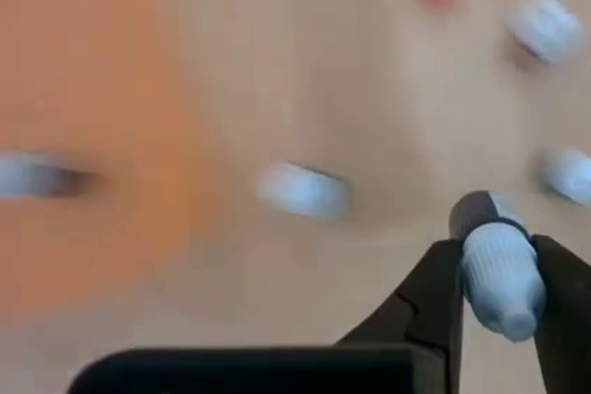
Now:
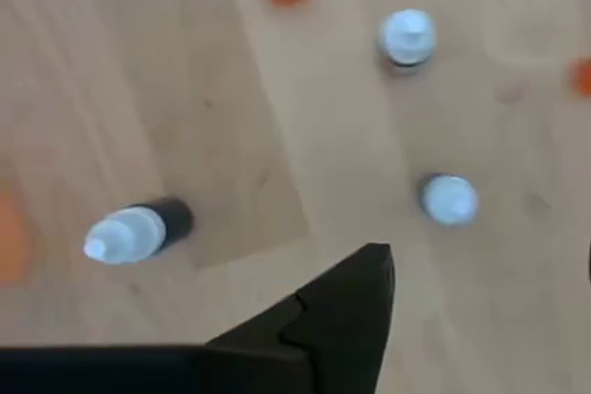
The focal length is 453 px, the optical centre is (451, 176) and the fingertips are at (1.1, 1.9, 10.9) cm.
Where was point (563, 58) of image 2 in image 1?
out of view
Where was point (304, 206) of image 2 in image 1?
[440, 186]
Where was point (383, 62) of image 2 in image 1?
[515, 56]
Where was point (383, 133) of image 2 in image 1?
[511, 122]
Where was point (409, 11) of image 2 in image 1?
[544, 3]
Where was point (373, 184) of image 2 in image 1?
[501, 167]
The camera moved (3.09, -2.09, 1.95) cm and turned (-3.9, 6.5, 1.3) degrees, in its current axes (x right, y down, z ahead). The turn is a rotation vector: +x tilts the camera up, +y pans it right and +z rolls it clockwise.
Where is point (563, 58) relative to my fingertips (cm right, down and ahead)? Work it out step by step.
Same point in image 1: out of view, so can't triangulate
Estimated depth: about 19.5 cm
Right of the camera = (x - centre x) * depth / focal length = (563 - 451) * 19.5 / 453 = 4.8 cm
Down from the camera = (y - centre y) * depth / focal length = (58 - 176) * 19.5 / 453 = -5.1 cm
Offset = (right, down, depth) - fingertips = (4.8, -5.1, 19.5) - (1.1, 1.9, 10.9) = (3.7, -7.0, 8.6) cm
Between the fingers? no
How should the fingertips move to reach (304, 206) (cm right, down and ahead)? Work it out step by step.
Same point in image 1: (440, 186)
Lens distortion: small
Corrected for the turn = (440, 186) rotated by (3.9, -6.5, -1.3) degrees = (388, 156)
Disparity in x = 388 - 304 = 84 px
Pixels from centre = 388 - 451 = -63 px
Depth = (focal length * move right - pixels from centre * move ahead) / disparity = (453 * 3.09 - (-63) * 1.95) / 84 = (1399.77 - (-122.85)) / 84 = 1522.62 / 84 = 18.1 cm
Right of the camera = (x - centre x) * depth / focal length = (304 - 451) * 18.1 / 453 = -5.9 cm
Down from the camera = (y - centre y) * depth / focal length = (206 - 176) * 18.1 / 453 = 1.2 cm
Offset = (right, down, depth) - fingertips = (-5.9, 1.2, 18.1) - (1.1, 1.9, 10.9) = (-7.0, -0.7, 7.2) cm
Between the fingers? no
